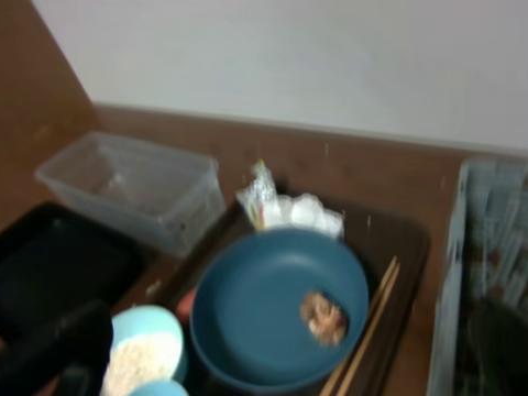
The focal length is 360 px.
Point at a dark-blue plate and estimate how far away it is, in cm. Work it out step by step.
Location: (262, 352)
Endpoints: (193, 310), (366, 310)
Size in the image = 366 - 193 = 173 px
True size: about 19.7 cm
Depth = focal length * true size / size in the image = 360 * 19.7 / 173 = 41.0 cm
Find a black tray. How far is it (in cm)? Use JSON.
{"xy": [58, 262], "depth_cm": 56.2}
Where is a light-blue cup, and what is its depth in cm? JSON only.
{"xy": [146, 319], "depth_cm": 41.5}
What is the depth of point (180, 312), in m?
0.43
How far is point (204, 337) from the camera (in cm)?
39.3
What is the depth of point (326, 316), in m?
0.40
